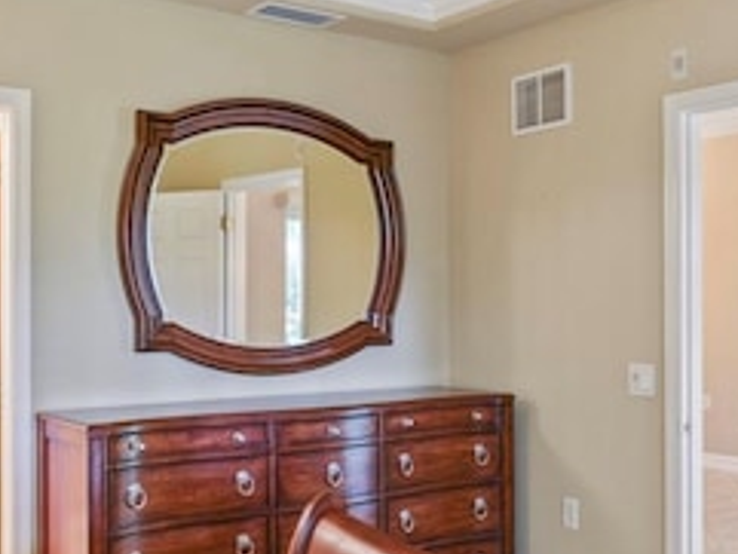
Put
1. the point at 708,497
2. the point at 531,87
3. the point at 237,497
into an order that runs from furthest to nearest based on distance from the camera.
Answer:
1. the point at 708,497
2. the point at 531,87
3. the point at 237,497

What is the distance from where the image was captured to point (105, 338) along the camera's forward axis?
380 cm

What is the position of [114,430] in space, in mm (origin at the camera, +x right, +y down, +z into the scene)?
(-793, 488, 3253)

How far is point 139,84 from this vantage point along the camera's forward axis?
12.8 feet

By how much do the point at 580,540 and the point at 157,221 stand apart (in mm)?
2064

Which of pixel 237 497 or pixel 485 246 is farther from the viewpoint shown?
pixel 485 246

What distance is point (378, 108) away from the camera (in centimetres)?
446

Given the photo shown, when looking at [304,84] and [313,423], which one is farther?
[304,84]

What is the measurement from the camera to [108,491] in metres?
3.24

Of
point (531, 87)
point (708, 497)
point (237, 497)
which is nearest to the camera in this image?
point (237, 497)

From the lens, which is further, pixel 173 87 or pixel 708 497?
pixel 708 497

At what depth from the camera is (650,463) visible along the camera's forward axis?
11.9ft

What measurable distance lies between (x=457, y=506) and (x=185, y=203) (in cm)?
159

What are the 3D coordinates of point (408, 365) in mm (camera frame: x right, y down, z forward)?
(188, 403, 4516)

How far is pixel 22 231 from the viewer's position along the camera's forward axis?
3642 millimetres

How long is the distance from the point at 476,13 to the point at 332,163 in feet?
2.88

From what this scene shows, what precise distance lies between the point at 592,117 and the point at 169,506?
2.13m

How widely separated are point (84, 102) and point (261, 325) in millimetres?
1078

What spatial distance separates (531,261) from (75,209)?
70.8 inches

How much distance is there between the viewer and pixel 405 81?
4535mm

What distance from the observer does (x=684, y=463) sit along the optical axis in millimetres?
3505

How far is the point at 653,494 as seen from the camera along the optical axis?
361 centimetres

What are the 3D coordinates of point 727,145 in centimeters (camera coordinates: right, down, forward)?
(280, -102, 768)
